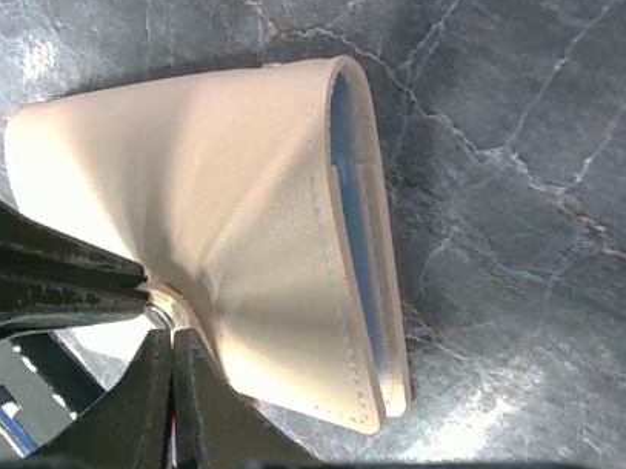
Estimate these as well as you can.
(1) Quick one: depth of the holder @ <253, 217>?
[A] 0.408 m
[B] 0.228 m
[C] 0.071 m
[D] 0.127 m
Solution: D
(2) Quick one: depth of the spot at pixel <246, 408>?
[A] 0.188 m
[B] 0.095 m
Solution: B
(3) Quick one: depth of the spot at pixel <60, 91>?
[A] 0.104 m
[B] 0.304 m
[C] 0.177 m
[D] 0.519 m
Solution: C
(4) Quick one: depth of the spot at pixel <582, 6>?
[A] 0.246 m
[B] 0.102 m
[C] 0.159 m
Solution: B
(5) Quick one: depth of the spot at pixel <336, 349>?
[A] 0.187 m
[B] 0.131 m
Solution: B
